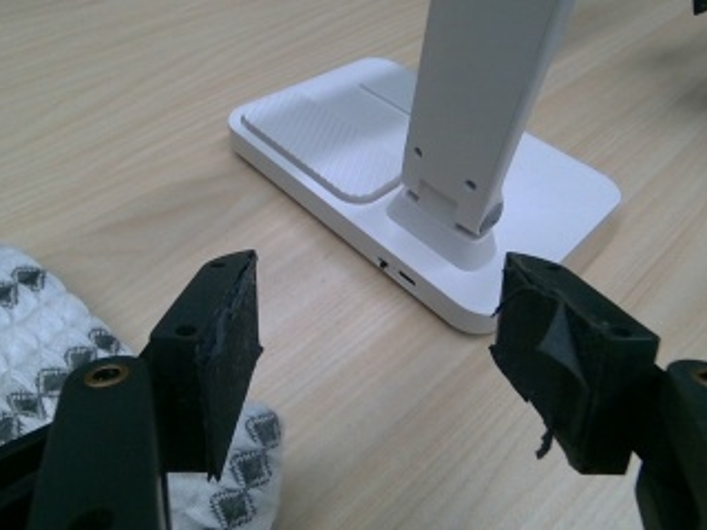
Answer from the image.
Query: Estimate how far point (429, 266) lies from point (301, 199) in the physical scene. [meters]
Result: 0.071 metres
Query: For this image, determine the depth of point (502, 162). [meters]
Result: 0.151 metres
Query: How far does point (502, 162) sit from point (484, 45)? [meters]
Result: 0.035 metres
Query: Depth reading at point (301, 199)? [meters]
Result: 0.223 metres
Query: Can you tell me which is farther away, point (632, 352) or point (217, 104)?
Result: point (217, 104)
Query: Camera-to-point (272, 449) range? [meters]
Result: 0.132 metres
